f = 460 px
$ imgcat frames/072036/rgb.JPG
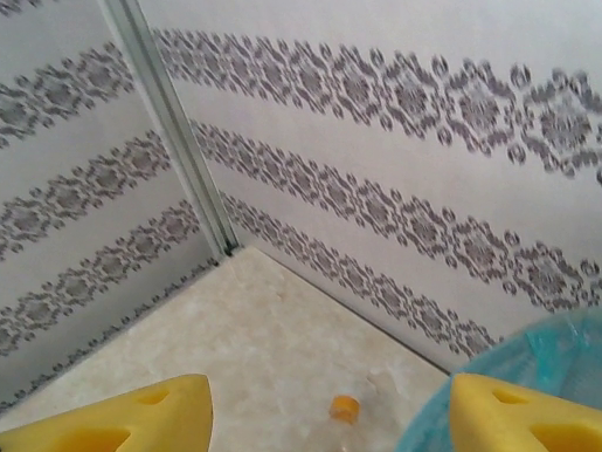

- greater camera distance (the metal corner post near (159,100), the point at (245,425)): the metal corner post near (159,100)
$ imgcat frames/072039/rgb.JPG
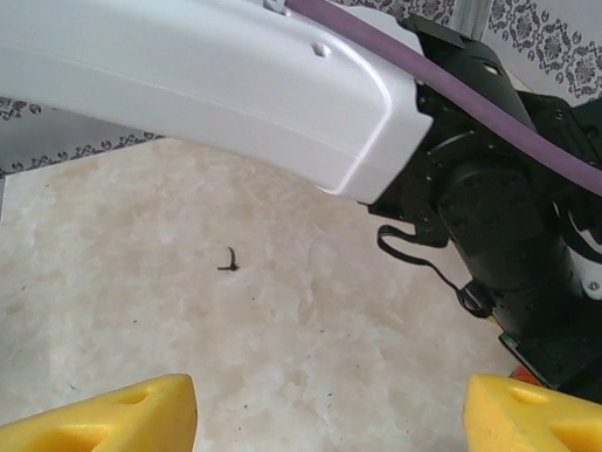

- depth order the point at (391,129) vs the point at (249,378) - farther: the point at (249,378)
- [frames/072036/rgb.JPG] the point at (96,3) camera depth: 61.3 centimetres
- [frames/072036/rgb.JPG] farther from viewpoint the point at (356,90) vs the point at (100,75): the point at (100,75)
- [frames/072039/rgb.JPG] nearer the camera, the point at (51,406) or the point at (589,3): the point at (51,406)
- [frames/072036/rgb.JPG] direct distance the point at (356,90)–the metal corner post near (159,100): 39.5 centimetres
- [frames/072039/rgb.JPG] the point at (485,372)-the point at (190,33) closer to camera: the point at (190,33)
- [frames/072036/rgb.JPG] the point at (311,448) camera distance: 48.9 centimetres
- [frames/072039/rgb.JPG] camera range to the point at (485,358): 39.6 centimetres
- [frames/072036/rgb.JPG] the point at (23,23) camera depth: 57.1 centimetres
